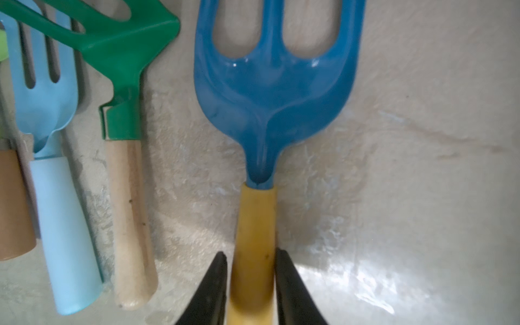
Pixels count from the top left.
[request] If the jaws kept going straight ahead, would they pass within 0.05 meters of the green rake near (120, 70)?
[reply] No
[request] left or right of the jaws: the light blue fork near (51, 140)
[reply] left
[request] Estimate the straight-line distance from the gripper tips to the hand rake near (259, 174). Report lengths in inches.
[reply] 1.8
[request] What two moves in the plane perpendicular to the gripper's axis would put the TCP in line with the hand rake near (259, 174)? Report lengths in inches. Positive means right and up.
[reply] [0.1, 1.8]
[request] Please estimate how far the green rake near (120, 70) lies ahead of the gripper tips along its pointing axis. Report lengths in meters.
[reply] 0.044
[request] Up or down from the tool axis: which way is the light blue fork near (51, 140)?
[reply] up
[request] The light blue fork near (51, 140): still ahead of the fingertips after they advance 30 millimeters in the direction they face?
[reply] Yes
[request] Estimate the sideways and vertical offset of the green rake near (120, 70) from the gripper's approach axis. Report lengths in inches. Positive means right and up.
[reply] [-2.8, 3.3]
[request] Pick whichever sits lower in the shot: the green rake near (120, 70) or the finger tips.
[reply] The finger tips
